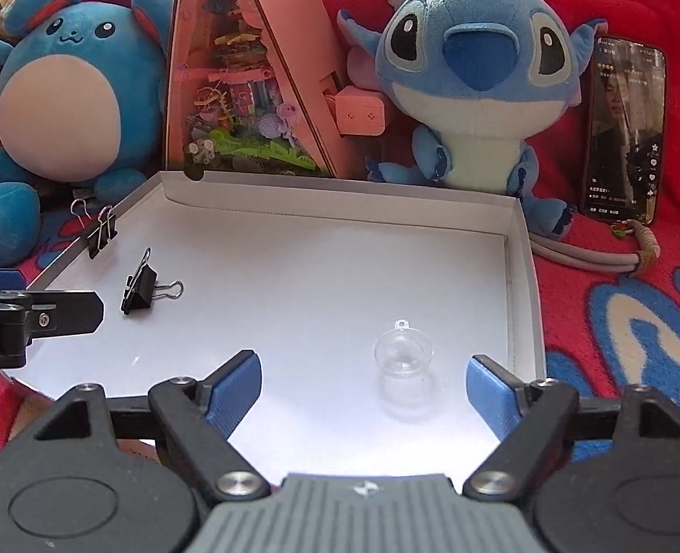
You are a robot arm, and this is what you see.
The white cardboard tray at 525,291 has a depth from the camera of 22 centimetres.
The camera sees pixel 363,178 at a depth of 33 centimetres.
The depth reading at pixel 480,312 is 25 centimetres.
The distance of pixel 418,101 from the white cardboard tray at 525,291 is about 15 centimetres.
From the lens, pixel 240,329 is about 25 centimetres away.
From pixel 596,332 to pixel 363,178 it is 21 centimetres.
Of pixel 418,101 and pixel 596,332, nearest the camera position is pixel 596,332.
